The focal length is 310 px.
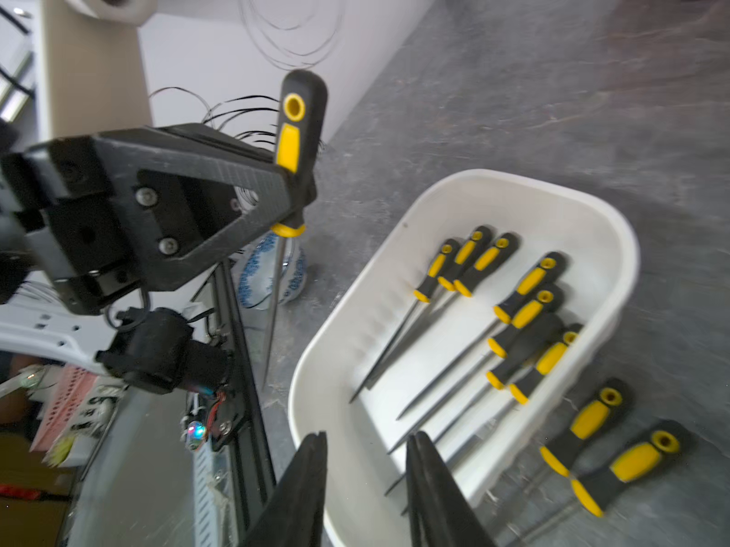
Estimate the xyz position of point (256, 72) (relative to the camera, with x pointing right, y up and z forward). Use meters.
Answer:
(-0.203, 0.352, 0.574)

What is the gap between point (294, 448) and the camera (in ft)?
1.045

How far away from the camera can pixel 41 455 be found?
68.2 cm

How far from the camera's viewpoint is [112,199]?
12.9 centimetres

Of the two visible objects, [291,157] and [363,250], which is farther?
[363,250]

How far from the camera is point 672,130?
225 mm

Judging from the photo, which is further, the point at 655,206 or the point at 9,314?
the point at 9,314

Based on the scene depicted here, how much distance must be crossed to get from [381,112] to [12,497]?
3.325ft

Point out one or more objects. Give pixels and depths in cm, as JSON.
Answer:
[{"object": "white storage box", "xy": [600, 209], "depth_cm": 17.1}]

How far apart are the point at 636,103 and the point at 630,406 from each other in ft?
0.747

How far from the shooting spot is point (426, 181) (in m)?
0.376

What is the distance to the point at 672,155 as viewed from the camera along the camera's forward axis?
0.715 ft

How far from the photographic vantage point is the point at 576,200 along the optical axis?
7.34 inches

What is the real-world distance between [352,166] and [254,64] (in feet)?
0.897

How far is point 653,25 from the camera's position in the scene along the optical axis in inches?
10.75

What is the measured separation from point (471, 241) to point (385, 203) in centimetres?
16.4

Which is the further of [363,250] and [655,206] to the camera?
[363,250]

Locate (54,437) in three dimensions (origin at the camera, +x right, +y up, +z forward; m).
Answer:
(-0.689, -0.339, 0.679)
